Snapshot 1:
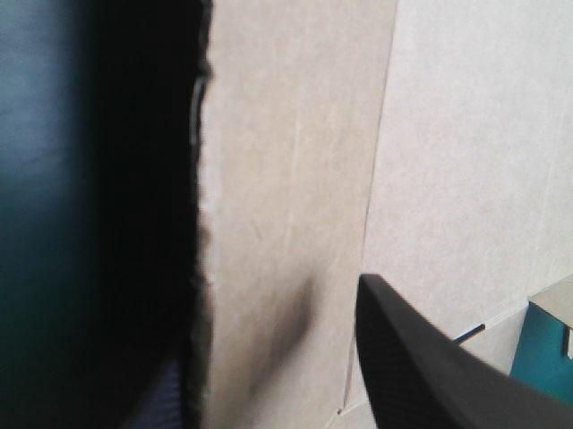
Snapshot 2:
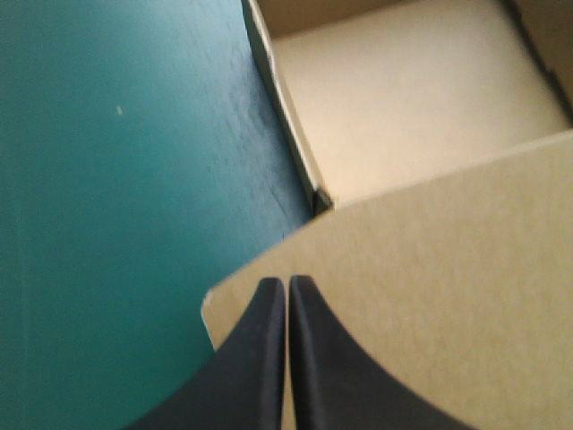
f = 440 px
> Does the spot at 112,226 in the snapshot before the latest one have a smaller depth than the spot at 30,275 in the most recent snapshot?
Yes
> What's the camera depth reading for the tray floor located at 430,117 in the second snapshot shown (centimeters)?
38.6 cm
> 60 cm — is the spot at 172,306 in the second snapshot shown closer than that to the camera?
Yes
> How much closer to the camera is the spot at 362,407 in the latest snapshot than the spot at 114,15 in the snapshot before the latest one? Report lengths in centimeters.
2.6 cm
